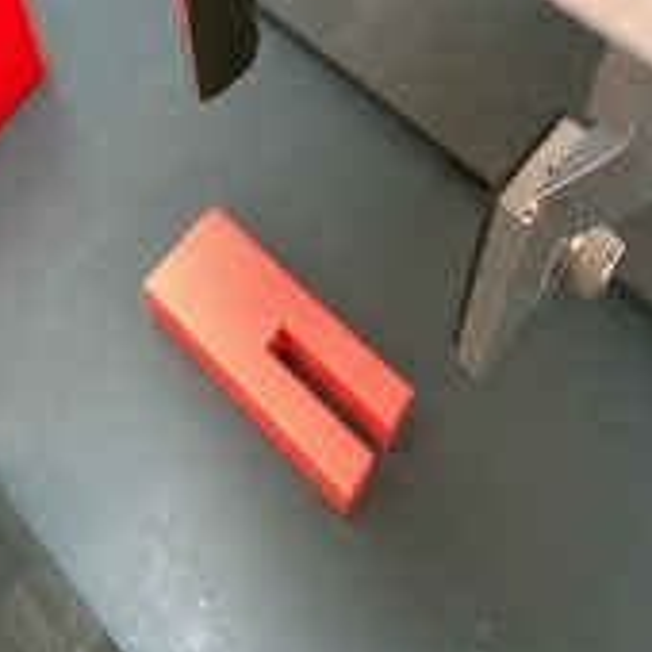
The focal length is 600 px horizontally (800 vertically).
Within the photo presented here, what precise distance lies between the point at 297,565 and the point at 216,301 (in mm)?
79

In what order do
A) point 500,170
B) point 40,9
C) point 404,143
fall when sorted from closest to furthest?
point 500,170, point 404,143, point 40,9

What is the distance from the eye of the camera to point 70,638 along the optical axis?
0.604 feet

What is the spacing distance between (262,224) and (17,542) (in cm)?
13.3

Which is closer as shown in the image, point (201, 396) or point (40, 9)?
point (201, 396)

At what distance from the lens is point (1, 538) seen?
19.5cm

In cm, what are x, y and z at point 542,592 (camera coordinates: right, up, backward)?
(7.3, -6.8, -20.6)

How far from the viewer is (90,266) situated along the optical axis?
0.817 feet

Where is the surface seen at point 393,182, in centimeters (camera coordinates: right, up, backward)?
(3.1, 5.0, -27.7)

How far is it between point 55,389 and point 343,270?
0.120m

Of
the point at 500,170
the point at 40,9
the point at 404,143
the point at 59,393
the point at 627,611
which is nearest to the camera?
the point at 627,611

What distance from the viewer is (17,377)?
0.743 feet

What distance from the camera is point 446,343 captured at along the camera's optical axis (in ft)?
0.798

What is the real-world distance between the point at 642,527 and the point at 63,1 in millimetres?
334

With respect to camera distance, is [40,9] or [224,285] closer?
[224,285]

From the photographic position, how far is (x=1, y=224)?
255 millimetres

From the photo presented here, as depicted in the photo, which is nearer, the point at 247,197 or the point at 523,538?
the point at 523,538

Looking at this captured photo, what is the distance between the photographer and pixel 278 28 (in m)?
0.317

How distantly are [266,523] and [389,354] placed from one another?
7.0 centimetres

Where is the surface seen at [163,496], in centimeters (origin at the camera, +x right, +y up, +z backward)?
(-5.8, -4.5, -21.1)

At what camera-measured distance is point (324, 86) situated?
0.987 feet

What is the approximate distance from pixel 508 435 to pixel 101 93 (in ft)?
0.734

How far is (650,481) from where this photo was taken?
0.224m
